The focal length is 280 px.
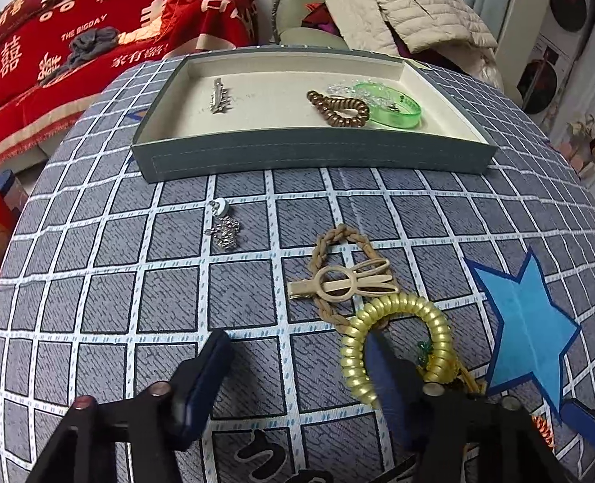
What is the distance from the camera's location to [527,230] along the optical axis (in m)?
0.18

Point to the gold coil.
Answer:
(397, 342)

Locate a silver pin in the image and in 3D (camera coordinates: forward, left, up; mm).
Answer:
[217, 96], at (242, 78, 146)

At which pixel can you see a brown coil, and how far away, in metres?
(338, 109), 0.236 metres

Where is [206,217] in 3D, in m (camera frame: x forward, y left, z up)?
(0.162, 0.055, 0.015)

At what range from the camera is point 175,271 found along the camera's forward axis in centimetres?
14.0

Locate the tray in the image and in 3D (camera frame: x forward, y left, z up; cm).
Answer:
[317,158], at (18.7, -1.4, 5.7)

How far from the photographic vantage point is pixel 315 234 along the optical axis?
0.16 meters

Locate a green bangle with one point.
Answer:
(390, 107)

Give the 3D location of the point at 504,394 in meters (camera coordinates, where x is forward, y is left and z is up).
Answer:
(0.105, -0.117, -0.082)

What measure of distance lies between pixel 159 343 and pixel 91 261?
2.98 inches

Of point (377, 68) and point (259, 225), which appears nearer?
point (259, 225)

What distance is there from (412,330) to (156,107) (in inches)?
9.65

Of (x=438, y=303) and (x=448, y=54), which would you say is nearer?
(x=438, y=303)

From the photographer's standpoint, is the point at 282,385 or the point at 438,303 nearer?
the point at 282,385

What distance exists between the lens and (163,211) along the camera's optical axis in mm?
164

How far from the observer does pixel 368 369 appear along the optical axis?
0.10m

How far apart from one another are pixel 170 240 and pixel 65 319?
0.08 meters

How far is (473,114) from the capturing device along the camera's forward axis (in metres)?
0.30

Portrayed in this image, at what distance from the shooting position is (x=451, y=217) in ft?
0.58

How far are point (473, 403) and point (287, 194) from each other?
0.15 meters

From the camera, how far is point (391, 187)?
0.617 feet

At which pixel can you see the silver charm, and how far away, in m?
[224, 230], 0.153 m
